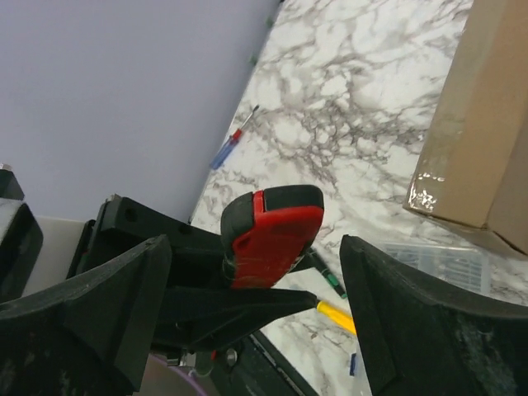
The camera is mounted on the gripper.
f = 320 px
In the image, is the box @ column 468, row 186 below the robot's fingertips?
No.

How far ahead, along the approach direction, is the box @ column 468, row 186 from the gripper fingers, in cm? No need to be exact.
Approximately 7 centimeters.

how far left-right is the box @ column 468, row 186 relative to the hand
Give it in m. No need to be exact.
Probably 0.15 meters to the right.

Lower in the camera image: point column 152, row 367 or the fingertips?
Point column 152, row 367 is lower in the camera image.

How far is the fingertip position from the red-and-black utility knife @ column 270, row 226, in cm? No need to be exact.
Approximately 3 centimeters.

